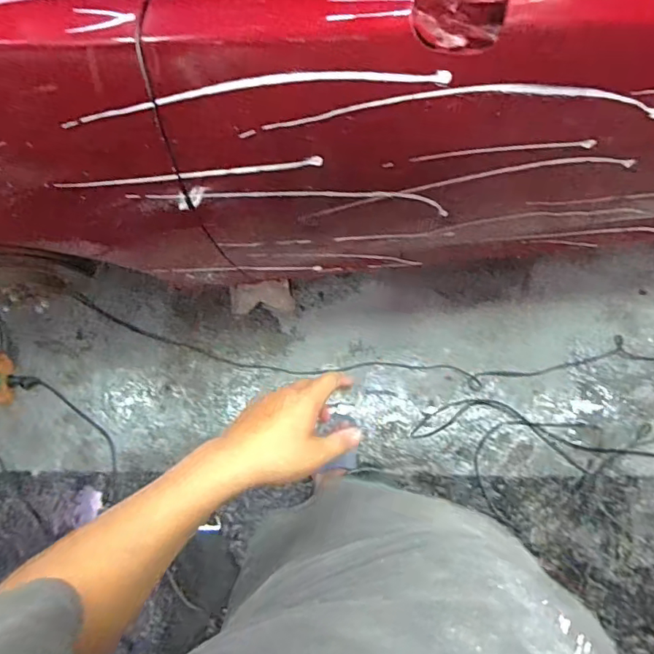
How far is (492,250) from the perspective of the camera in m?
1.452

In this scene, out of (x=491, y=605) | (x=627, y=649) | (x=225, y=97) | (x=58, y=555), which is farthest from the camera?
(x=627, y=649)

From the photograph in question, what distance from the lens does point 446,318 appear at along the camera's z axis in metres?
1.447

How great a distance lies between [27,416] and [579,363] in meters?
1.596

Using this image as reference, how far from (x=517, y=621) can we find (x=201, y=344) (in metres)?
1.277

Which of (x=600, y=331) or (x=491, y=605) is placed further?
(x=600, y=331)

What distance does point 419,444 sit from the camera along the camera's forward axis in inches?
55.19

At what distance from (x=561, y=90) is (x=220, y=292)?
1.087m

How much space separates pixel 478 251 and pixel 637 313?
49.6 centimetres

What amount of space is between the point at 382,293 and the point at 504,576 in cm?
116.9

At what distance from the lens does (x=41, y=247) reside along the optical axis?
1189mm

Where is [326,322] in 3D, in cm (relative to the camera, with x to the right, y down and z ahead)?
(-0.2, -1.3, 149.3)

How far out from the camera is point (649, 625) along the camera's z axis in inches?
51.36

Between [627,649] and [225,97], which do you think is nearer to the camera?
[225,97]

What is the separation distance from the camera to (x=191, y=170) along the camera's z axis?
626 millimetres

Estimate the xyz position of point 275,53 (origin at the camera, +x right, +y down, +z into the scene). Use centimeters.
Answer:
(-5.3, -28.1, 51.3)

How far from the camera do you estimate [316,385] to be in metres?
0.495

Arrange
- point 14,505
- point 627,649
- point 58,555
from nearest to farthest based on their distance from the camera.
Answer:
point 58,555
point 627,649
point 14,505

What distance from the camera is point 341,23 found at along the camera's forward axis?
50.6cm

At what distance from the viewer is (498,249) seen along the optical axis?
4.755ft

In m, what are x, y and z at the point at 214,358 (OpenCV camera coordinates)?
(-0.333, 0.090, 1.492)

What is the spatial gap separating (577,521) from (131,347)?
132.3 centimetres
